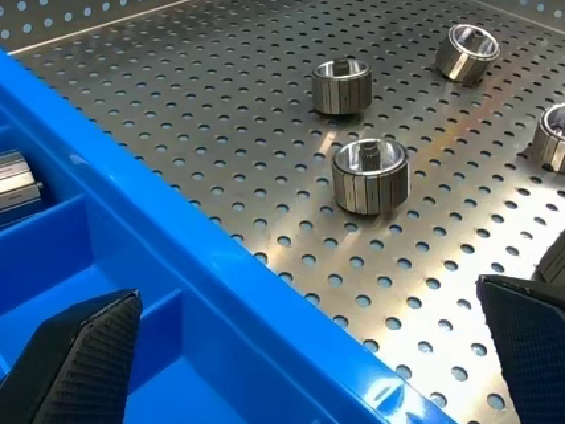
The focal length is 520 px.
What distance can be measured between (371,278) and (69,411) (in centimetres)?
17.0

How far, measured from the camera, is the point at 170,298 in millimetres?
148

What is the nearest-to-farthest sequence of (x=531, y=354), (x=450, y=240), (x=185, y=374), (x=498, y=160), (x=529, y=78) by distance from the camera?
(x=531, y=354) < (x=185, y=374) < (x=450, y=240) < (x=498, y=160) < (x=529, y=78)

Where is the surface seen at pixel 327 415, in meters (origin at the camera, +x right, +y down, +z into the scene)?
(0.011, 0.049, 0.124)

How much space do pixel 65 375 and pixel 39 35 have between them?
33.5 centimetres

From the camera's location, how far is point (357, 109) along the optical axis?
31.0 cm

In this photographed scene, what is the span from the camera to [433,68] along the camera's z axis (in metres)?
0.366

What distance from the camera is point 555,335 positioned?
8.0 cm

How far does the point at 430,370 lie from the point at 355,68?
0.186 m

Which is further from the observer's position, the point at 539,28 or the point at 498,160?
the point at 539,28

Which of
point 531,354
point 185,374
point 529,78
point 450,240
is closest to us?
point 531,354

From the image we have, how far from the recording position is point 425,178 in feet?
0.913

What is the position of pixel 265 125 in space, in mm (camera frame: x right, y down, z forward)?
(-10, -49, 295)

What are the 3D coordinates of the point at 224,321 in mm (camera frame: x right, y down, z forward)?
(-16, 30, 141)

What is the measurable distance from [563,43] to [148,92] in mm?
322

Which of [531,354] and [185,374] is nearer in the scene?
[531,354]

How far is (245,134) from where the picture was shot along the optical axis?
0.286m

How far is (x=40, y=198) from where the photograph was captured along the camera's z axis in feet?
0.623

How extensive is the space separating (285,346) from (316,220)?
12.5 cm

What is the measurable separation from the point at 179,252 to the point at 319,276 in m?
0.092

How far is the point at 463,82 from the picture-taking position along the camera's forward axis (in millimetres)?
355

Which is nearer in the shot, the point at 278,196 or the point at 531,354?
the point at 531,354

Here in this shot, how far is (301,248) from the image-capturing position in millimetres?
233
